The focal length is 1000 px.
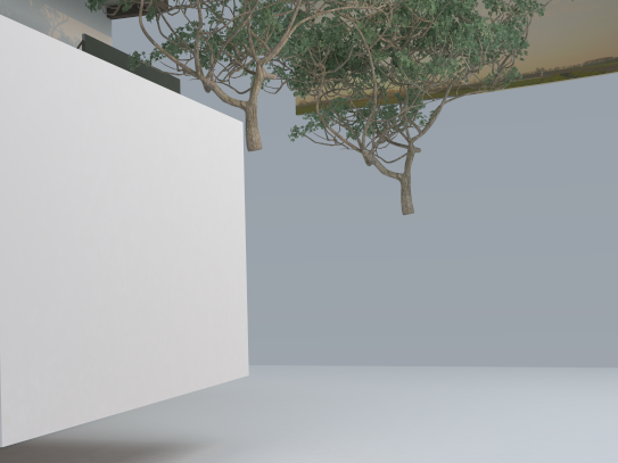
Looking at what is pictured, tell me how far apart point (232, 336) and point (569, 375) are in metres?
8.12

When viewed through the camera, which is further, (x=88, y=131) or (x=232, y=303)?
(x=232, y=303)

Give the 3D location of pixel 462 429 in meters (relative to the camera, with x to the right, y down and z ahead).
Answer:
(1.52, 1.97, 10.10)

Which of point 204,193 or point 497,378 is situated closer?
point 204,193

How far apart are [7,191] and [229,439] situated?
188 inches

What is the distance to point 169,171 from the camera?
764 centimetres

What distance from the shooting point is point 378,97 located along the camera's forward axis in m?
19.6

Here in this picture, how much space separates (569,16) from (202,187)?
14906 millimetres

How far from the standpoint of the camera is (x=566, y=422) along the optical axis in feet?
34.5

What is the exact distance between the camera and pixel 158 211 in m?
7.41

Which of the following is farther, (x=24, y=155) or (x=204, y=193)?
(x=204, y=193)

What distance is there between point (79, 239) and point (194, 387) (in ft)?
7.21

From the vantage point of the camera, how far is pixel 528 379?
15057 millimetres

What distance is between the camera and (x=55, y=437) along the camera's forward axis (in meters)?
9.77

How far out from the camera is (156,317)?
7.29 m

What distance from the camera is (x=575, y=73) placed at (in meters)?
21.2

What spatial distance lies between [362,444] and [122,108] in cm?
406

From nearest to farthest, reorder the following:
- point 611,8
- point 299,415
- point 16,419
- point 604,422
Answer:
1. point 16,419
2. point 604,422
3. point 299,415
4. point 611,8

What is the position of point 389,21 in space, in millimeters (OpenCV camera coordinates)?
(1192, -3154, 15481)

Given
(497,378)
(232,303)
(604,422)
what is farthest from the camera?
(497,378)

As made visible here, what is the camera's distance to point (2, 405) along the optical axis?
525cm

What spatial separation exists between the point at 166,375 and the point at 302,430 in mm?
3004

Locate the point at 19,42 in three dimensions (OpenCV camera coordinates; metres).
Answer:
(-1.63, -1.07, 5.61)
